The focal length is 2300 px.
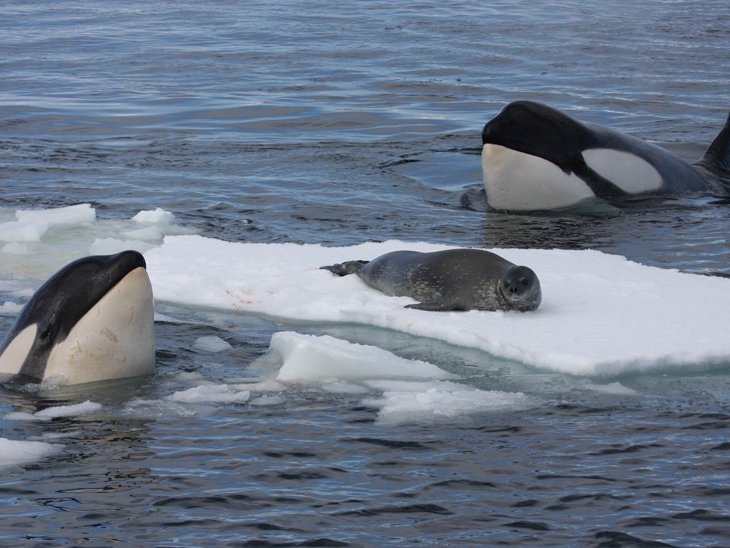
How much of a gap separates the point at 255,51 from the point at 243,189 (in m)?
25.4

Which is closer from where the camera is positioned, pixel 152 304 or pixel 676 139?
pixel 152 304

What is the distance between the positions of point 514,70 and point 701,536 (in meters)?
37.3

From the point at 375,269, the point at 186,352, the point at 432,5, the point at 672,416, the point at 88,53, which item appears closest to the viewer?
the point at 672,416

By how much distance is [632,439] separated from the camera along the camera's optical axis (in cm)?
1158

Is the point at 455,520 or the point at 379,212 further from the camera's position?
the point at 379,212

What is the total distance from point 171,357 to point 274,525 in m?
5.06

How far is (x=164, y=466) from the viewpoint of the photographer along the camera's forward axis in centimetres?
1099

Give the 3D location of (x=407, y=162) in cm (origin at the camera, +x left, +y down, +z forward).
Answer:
(-56, -147, 3027)

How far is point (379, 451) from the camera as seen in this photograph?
1133 cm

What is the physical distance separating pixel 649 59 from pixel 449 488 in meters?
38.9

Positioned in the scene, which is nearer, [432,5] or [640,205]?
[640,205]

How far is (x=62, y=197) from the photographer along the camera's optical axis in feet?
85.1

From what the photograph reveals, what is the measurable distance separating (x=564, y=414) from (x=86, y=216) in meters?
11.5

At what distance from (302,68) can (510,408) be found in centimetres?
3529

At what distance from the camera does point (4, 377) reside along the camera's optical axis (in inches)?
543

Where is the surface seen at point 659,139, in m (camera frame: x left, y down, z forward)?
(-4.18, -1.91, 32.80)

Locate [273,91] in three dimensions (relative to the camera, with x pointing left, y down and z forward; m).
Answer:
(1.69, -3.36, 42.43)

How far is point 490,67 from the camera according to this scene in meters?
47.7

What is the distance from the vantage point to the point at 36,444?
37.6ft

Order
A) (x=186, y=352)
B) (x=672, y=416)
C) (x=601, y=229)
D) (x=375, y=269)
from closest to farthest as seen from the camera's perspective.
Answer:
(x=672, y=416) < (x=186, y=352) < (x=375, y=269) < (x=601, y=229)

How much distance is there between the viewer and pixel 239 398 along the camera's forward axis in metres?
12.9

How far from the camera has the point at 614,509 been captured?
32.7 feet
